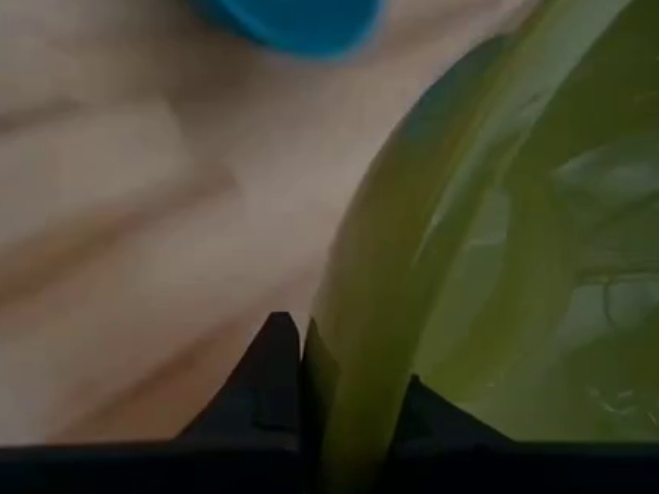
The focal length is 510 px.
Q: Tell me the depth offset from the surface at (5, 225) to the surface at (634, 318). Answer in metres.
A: about -0.061 meters
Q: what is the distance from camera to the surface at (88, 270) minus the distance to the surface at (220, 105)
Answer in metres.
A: about -0.058 meters
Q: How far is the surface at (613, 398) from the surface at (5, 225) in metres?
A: about 0.246 meters
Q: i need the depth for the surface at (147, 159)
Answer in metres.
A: about 0.267 meters
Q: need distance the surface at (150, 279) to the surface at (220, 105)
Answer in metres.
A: about 0.114 meters
